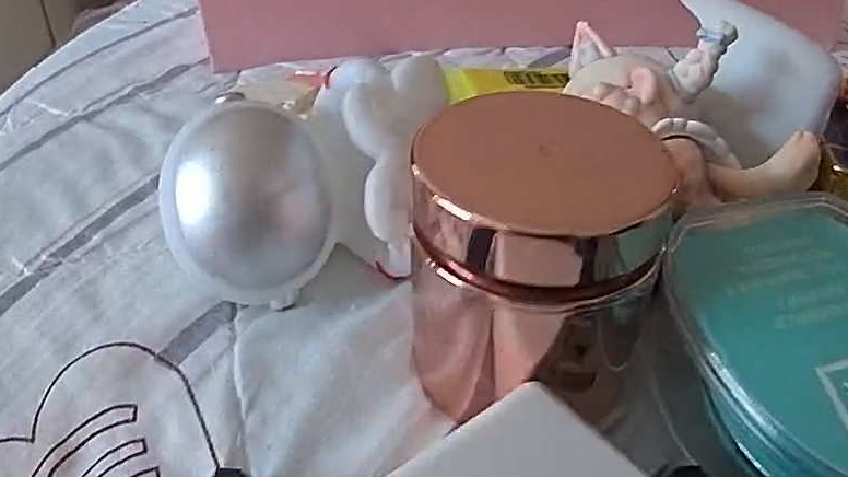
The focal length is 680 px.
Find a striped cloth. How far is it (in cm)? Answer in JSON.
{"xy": [16, 429], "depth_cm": 12.7}
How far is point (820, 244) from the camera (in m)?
0.123
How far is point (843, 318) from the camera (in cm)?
10.9
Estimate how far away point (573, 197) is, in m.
0.102
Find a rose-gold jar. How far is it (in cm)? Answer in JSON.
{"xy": [538, 192], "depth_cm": 10.3}
